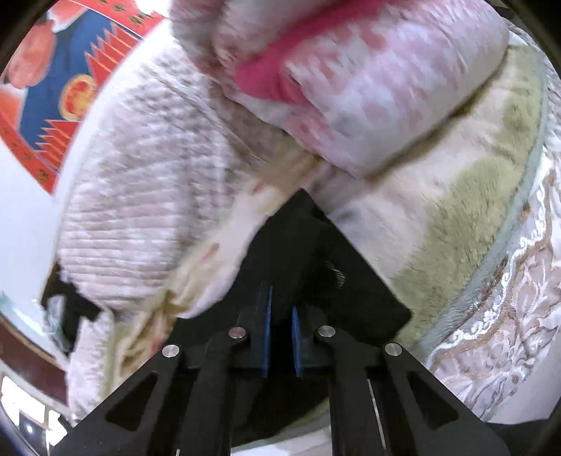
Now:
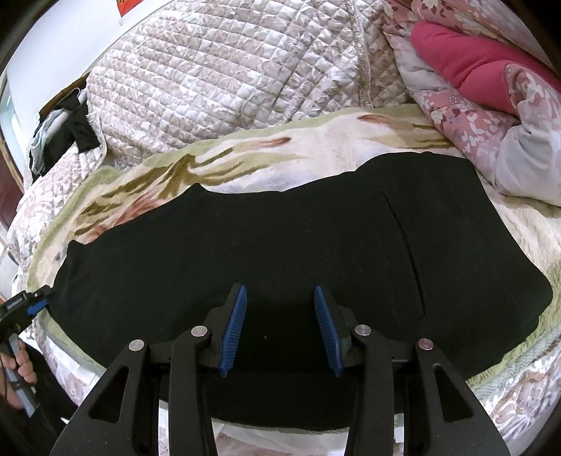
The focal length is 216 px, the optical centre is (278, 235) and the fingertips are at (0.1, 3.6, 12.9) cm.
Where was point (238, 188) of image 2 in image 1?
[201, 308]
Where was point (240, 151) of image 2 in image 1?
[195, 273]
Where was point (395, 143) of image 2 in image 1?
[275, 203]
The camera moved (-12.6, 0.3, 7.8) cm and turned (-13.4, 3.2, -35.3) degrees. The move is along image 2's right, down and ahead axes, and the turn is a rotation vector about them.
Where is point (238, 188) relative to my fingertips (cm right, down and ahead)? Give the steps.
In image 1: (201, 308)
Lens distortion: too large to triangulate
Depth by eye ≈ 26.4 cm
Right of the camera ≈ -5.1 cm
Down from the camera ≈ -5.8 cm
Offset = (right, down, depth) - fingertips = (-5.1, -5.8, 26.4) - (0.1, 3.6, 12.9) = (-5.2, -9.4, 13.5) cm
Between the fingers? no
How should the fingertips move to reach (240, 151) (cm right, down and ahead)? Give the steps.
In image 1: (195, 273)
Lens distortion: too large to triangulate
Depth by eye ≈ 32.8 cm
Right of the camera ≈ -6.2 cm
Down from the camera ≈ -13.6 cm
Offset = (right, down, depth) - fingertips = (-6.2, -13.6, 32.8) - (0.1, 3.6, 12.9) = (-6.3, -17.2, 19.9) cm
Between the fingers? no
